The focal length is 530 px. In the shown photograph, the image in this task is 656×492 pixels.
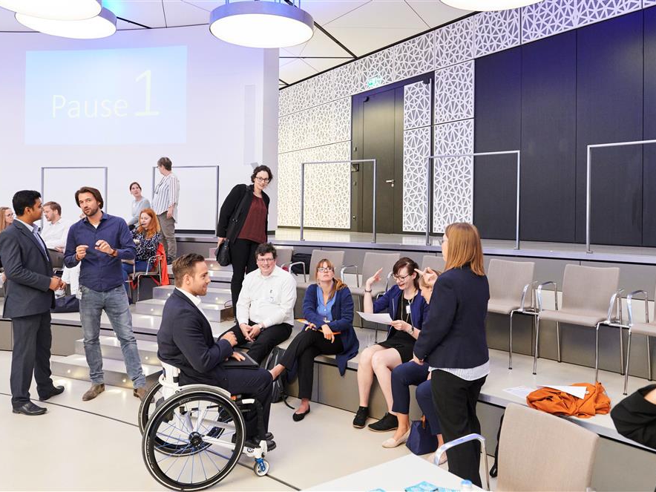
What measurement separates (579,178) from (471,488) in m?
6.82

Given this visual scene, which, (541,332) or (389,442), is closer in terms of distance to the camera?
(389,442)

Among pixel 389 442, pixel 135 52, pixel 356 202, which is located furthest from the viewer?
pixel 356 202

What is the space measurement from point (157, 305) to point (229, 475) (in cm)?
328

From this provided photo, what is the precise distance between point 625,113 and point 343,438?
19.1 feet

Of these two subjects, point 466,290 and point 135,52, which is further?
point 135,52

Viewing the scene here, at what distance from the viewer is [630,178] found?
6868mm

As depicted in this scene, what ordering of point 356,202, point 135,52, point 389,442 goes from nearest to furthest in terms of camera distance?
point 389,442 < point 135,52 < point 356,202

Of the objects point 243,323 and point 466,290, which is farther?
point 243,323

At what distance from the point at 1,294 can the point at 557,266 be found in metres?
6.91

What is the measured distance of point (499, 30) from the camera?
825 centimetres

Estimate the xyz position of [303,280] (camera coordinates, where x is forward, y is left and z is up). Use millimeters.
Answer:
(6459, 306, -426)

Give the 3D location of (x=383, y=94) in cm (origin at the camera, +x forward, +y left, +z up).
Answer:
(1039, -108, 297)

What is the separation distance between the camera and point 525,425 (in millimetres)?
1986

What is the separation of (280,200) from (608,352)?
417 inches

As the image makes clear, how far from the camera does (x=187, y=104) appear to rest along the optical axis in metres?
9.04

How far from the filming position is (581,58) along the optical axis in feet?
24.1

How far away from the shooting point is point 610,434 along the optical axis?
9.42 ft

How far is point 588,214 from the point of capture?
5.17 meters

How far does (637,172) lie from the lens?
6799 mm

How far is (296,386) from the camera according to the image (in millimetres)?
4494

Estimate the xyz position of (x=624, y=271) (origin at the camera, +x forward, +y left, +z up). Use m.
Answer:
(4.73, -2.61, -0.22)

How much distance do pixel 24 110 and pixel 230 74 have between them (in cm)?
379
